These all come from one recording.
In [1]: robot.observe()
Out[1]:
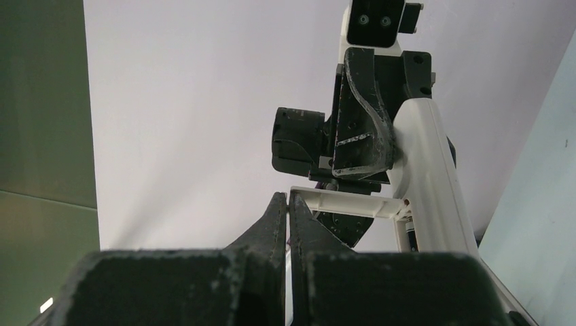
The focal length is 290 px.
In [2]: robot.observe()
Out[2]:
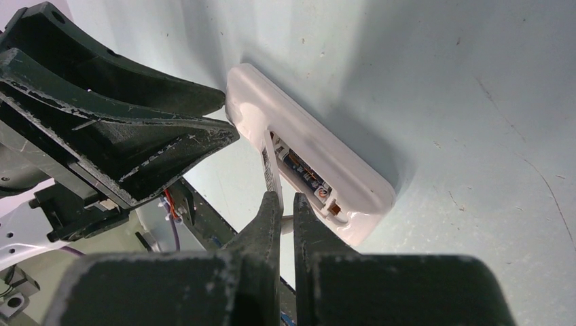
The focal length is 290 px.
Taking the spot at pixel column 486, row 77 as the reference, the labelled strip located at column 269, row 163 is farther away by 0.064 m.
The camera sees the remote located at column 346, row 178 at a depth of 0.146 m.
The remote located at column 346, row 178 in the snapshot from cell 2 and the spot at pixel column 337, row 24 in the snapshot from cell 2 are 0.073 m apart.
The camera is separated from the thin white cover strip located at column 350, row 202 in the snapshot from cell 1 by 0.150 m.
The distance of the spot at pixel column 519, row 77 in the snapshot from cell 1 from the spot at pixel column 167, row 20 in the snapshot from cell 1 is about 0.741 m.
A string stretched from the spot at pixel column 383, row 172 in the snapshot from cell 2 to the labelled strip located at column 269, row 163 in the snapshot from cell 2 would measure 0.062 m.
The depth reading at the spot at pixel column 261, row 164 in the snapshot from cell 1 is 0.696 m.
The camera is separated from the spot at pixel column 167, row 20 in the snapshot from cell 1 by 0.619 m.
